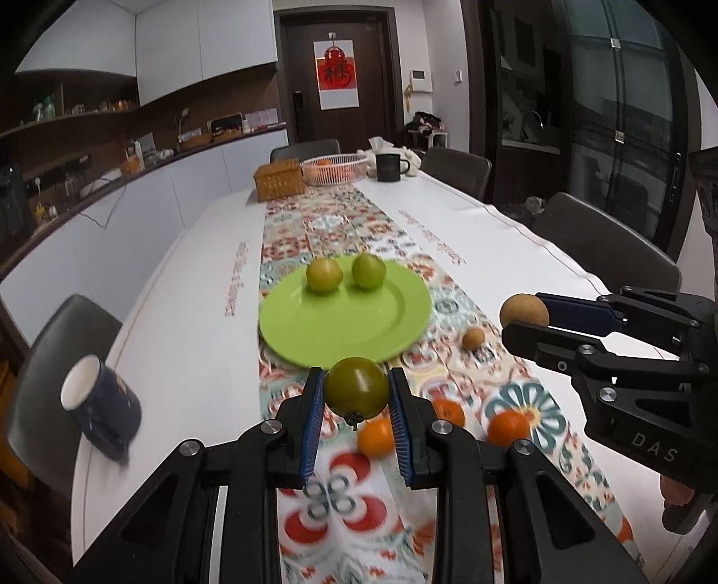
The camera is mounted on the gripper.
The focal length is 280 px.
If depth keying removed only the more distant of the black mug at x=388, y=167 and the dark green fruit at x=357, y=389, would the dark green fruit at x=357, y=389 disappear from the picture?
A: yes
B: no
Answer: B
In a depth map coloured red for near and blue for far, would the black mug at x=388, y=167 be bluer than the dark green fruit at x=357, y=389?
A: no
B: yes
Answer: B
